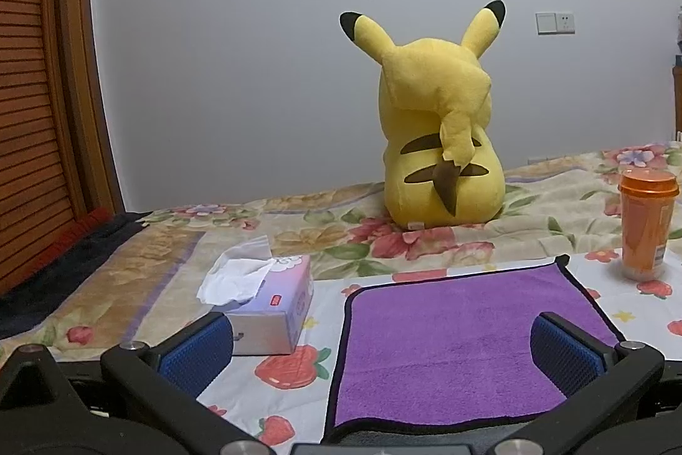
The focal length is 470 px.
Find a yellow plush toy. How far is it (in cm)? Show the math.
Location: (444, 175)
Edges: (424, 39), (439, 226)
Apparent size = √((439 − 424)² + (226 − 39)²) = 188 px
Real size ≈ 35.1 cm
Depth = focal length × real size / apparent size = 470 × 35.1 / 188 = 87.8 cm
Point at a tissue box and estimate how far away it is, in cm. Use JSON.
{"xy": [268, 324], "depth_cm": 47.1}
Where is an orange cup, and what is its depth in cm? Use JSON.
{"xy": [648, 192], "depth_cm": 49.9}
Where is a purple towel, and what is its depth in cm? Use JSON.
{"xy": [437, 353], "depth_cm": 45.4}
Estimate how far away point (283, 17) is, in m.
1.703
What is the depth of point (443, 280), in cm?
61.5
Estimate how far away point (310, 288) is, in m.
0.607
